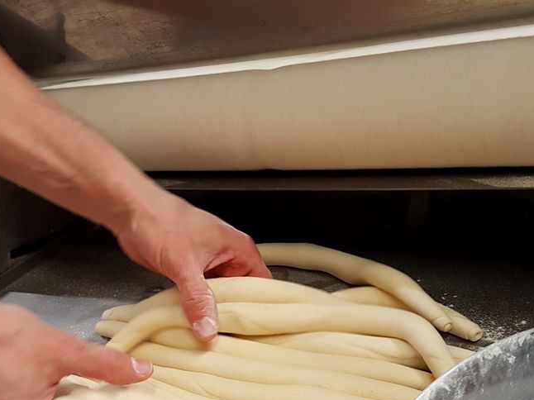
The rope of dough near <301, 322> is at a depth of 0.67 meters.
Edge to edge, the rope of dough near <301, 322> spans 0.02 meters.
